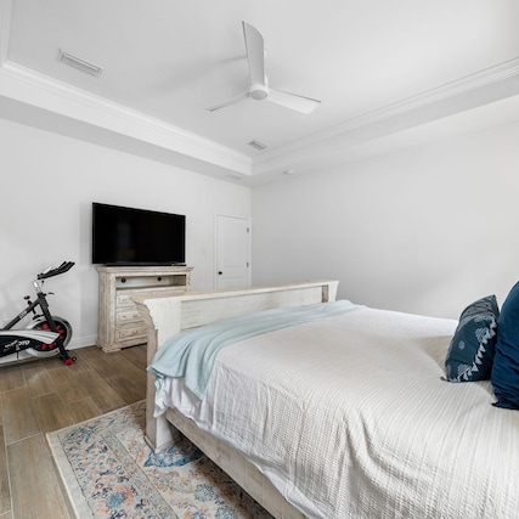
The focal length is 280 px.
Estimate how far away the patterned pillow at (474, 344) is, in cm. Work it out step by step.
Endpoints: (480, 298), (466, 382)
Real size ≈ 33.1 cm
Size in pixels = √((480 - 466)² + (382 - 298)²) = 85 px
Depth = focal length × real size / size in pixels = 280 × 33.1 / 85 = 109.0 cm
